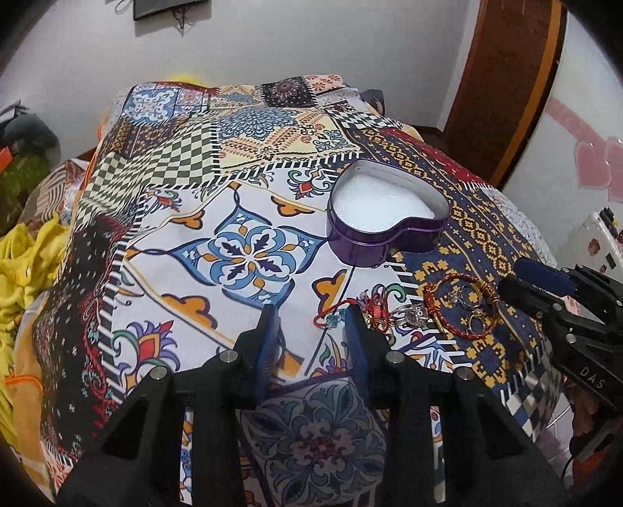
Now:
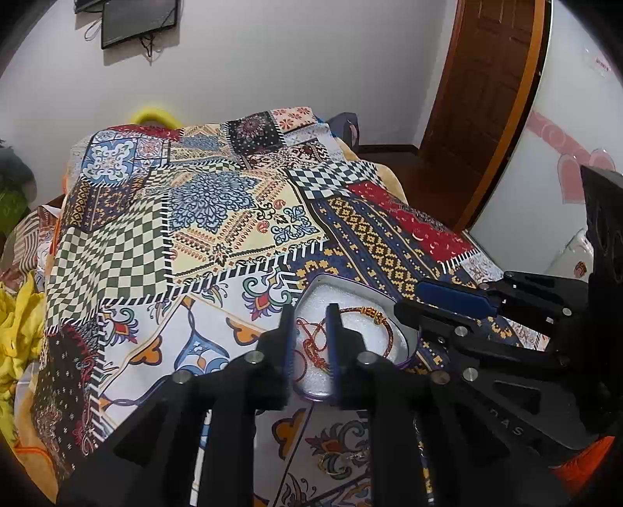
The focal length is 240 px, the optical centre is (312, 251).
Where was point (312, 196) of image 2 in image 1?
[348, 126]
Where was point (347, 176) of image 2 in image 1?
[377, 123]
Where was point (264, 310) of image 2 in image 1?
[307, 193]
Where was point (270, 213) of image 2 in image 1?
[311, 131]
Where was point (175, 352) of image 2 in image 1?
[216, 222]
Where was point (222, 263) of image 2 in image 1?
[269, 159]
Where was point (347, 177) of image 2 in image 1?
[377, 123]
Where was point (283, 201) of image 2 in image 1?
[323, 125]
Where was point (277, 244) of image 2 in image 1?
[319, 151]
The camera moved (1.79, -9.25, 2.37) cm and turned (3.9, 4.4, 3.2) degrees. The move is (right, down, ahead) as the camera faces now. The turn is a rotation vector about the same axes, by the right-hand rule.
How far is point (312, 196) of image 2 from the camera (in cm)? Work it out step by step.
In image 1: (348, 126)
Lens distortion: too large to triangulate
Depth ~ 31.1 cm
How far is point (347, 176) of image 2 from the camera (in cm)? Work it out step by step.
In image 1: (377, 123)
Lens distortion: too large to triangulate
Depth ~ 40.3 cm
